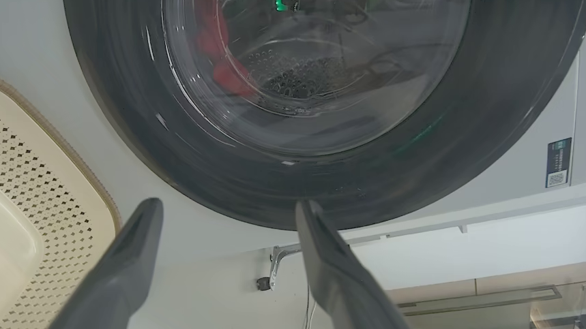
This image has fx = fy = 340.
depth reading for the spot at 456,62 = 33.3 centimeters
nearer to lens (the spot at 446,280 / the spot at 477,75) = The spot at 477,75
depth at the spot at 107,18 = 29.3 centimeters
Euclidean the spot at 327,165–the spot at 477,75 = 16.2 centimeters
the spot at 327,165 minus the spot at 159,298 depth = -29.6 centimeters
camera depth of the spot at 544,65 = 31.3 centimeters
